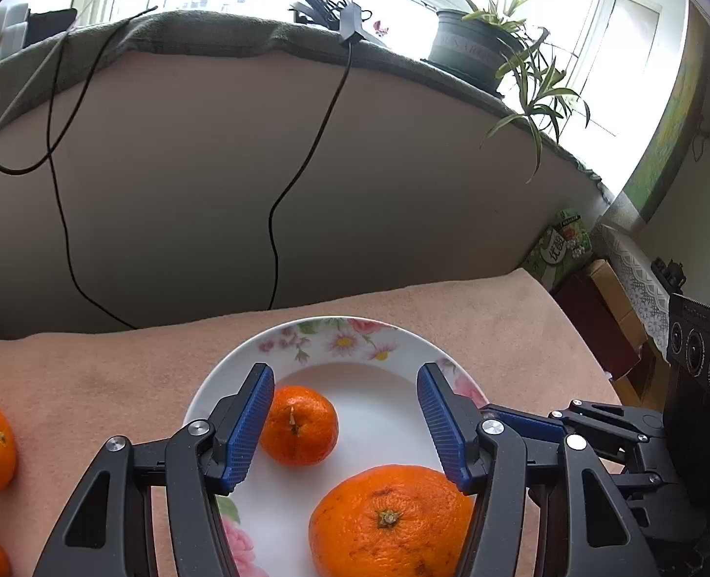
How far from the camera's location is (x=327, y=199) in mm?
331

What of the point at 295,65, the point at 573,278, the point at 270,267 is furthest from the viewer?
the point at 573,278

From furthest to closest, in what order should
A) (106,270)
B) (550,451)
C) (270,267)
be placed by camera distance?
1. (270,267)
2. (106,270)
3. (550,451)

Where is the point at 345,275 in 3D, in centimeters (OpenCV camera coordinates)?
(-1.3, -1.9, 44.8)

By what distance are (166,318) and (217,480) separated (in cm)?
35.1

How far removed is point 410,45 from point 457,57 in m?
0.74

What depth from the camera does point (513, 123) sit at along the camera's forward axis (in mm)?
358

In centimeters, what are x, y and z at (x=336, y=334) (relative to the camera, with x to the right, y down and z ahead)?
(-1.1, 2.7, 17.7)

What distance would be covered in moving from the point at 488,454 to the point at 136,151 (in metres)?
0.30

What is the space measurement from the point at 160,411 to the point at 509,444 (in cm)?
16.8

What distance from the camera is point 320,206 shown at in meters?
0.33

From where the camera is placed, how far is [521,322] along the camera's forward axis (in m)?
0.29

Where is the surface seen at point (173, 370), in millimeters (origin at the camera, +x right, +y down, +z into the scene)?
(-109, 50, 153)

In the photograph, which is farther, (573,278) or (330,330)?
(573,278)

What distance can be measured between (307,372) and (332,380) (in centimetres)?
1.6

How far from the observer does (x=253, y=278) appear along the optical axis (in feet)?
1.19

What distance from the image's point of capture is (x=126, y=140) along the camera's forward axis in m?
0.18

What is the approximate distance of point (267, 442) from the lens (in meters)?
0.12

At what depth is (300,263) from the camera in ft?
1.25

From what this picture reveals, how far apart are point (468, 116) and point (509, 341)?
0.28 m

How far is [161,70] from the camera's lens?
0.15 meters

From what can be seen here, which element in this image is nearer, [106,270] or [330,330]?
[330,330]

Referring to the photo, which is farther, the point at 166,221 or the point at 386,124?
the point at 386,124
